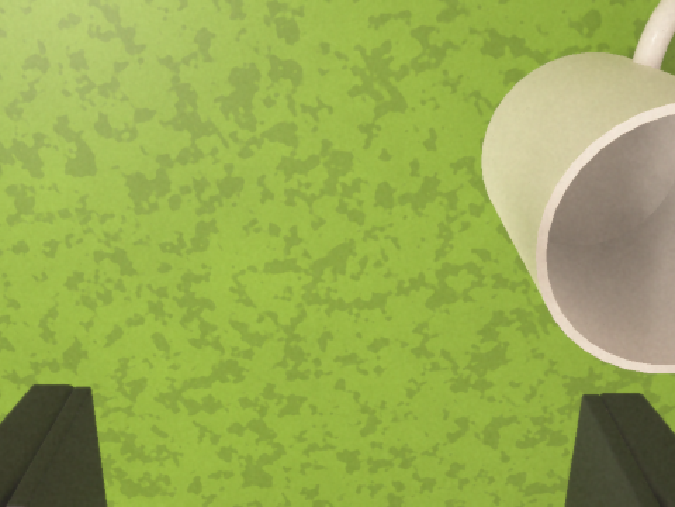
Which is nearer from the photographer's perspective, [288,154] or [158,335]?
[288,154]

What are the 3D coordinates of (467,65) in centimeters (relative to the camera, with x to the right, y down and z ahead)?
(5.2, -7.5, 31.0)

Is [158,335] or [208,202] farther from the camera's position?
[158,335]

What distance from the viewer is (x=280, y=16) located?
1.000 feet

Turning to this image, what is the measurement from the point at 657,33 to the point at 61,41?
9.00 inches

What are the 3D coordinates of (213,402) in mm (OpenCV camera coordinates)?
(-60, 72, 370)

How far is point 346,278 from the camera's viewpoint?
1.131ft

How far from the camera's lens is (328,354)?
0.36 metres

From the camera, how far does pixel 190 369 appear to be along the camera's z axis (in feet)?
1.19

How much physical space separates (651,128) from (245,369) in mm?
207

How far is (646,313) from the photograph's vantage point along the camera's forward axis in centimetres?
26.8

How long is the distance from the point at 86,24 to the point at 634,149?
0.23 meters

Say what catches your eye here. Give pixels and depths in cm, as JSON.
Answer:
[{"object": "mug", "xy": [647, 200], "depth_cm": 32.4}]

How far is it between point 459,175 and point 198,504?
213 millimetres

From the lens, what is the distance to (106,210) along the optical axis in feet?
1.10

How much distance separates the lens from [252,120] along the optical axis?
1.050 feet

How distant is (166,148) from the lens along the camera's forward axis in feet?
1.07
